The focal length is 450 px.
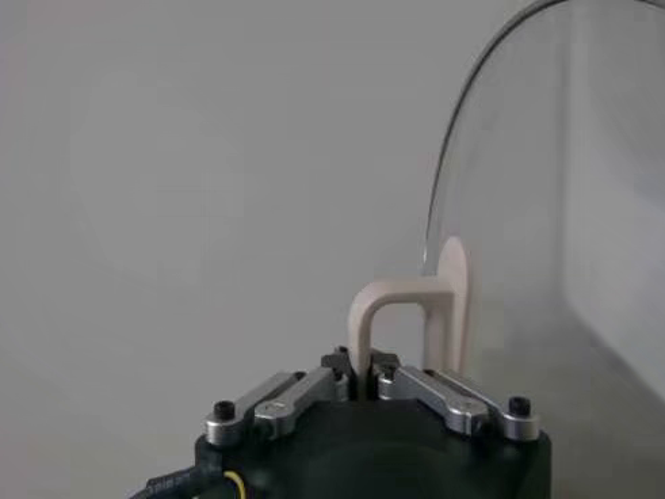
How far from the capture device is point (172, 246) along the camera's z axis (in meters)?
0.574

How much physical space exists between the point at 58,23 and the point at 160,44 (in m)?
0.123

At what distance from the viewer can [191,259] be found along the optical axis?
1.893 ft

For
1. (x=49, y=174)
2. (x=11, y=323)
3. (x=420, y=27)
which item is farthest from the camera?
(x=11, y=323)

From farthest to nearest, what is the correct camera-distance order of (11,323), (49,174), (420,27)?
(11,323) > (49,174) > (420,27)

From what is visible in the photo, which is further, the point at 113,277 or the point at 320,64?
the point at 113,277

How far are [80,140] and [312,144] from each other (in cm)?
28.8

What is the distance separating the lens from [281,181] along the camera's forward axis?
1.813 feet

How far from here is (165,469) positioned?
0.650 meters

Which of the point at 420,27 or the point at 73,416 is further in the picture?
the point at 73,416

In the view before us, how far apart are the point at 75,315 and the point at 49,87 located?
29.3 cm

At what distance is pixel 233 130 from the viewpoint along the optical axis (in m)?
0.540

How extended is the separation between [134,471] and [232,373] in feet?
0.741

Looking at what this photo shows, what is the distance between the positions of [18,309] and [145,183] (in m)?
0.262

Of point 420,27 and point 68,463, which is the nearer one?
point 420,27

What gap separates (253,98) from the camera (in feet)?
1.742

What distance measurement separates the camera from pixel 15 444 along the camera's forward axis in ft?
2.158

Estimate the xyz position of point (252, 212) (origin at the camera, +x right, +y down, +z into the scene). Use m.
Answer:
(-0.100, -0.047, 0.562)

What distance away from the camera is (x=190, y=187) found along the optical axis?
21.93 inches

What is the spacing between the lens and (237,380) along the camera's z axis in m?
0.614

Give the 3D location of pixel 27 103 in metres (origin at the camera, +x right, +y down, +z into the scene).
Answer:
(-0.375, -0.179, 0.545)

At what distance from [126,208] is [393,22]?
0.395m

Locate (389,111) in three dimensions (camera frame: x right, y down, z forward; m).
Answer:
(0.068, -0.164, 0.532)
